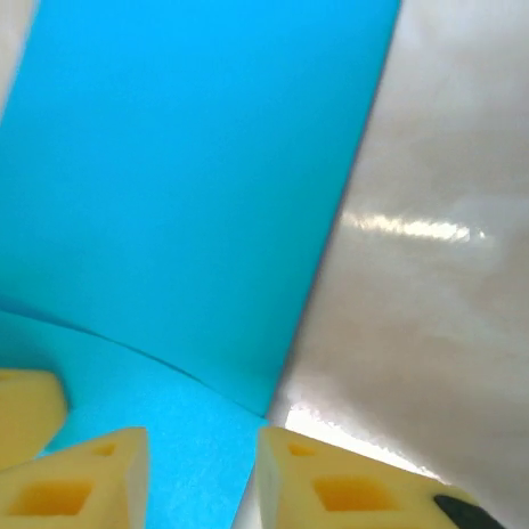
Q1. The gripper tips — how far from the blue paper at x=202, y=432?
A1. 31 mm

